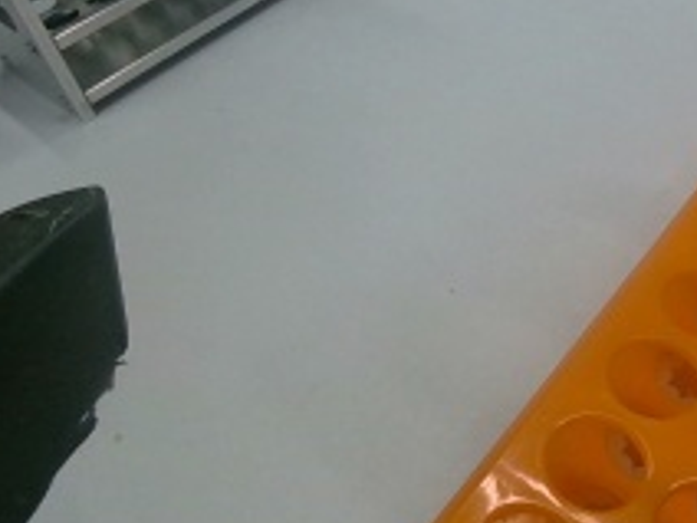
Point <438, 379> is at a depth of 8.2 inches.
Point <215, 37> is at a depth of 14.8 inches.
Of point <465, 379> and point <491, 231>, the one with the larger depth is point <491, 231>.
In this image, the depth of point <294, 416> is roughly 8.4 inches.
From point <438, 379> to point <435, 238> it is 2.2 inches.
